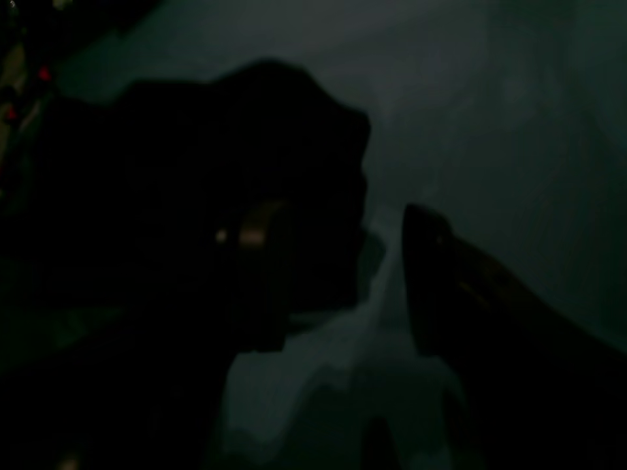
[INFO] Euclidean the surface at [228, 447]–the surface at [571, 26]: 33.1cm
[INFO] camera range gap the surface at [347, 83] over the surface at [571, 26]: 7.0cm
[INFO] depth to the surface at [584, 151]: 17.0cm
